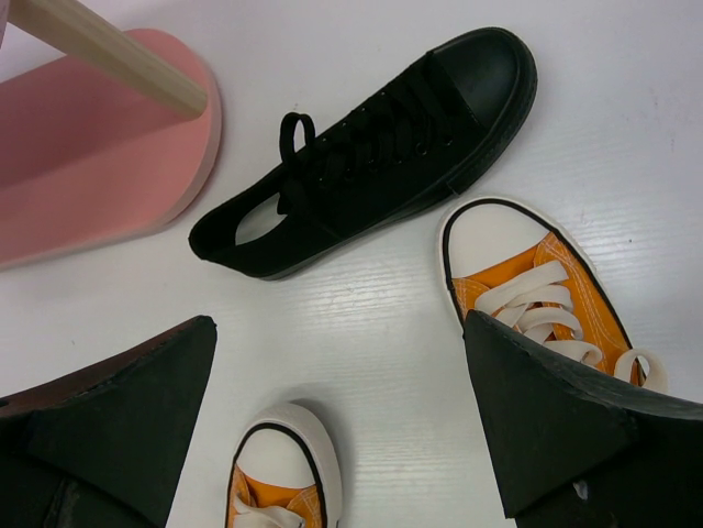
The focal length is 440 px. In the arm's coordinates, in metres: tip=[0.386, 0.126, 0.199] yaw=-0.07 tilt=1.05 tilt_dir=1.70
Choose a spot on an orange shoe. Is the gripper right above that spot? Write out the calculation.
Orange shoe: at (283, 481)
Going straight down, the gripper lands at: (424, 325)
Gap right in the picture: about -0.088 m
Gap up in the picture: about -0.101 m
Picture right, in the arm's axes = (cos(yaw), sin(yaw)) = (cos(-0.07), sin(-0.07)) = (0.998, -0.070)
Picture up, in the arm's axes = (-sin(yaw), cos(yaw)) = (0.070, 0.998)
Move = gap right * picture right + gap up * picture up = -0.088 * (0.998, -0.070) + (-0.101) * (0.070, 0.998) = (-0.095, -0.095) m
Goal = tip + move = (0.386, 0.126) + (-0.095, -0.095) = (0.291, 0.031) m
Distance to move = sqrt((-0.095)^2 + (-0.095)^2) = 0.134 m
Lined up (within 0.02 m)? 0.134 >= 0.02, so no
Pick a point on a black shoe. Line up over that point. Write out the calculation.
Black shoe: at (423, 138)
Going straight down, the gripper lands at: (424, 325)
Gap right in the picture: about 0.013 m
Gap up in the picture: about 0.115 m
Picture right, in the arm's axes = (cos(yaw), sin(yaw)) = (cos(-0.07), sin(-0.07)) = (0.998, -0.070)
Picture up, in the arm's axes = (-sin(yaw), cos(yaw)) = (0.070, 0.998)
Move = gap right * picture right + gap up * picture up = 0.013 * (0.998, -0.070) + 0.115 * (0.070, 0.998) = (0.021, 0.114) m
Goal = tip + move = (0.386, 0.126) + (0.021, 0.114) = (0.407, 0.240) m
Distance to move = sqrt(0.021^2 + 0.114^2) = 0.116 m
Lined up to begin with (within 0.02 m)? 0.116 >= 0.02, so no
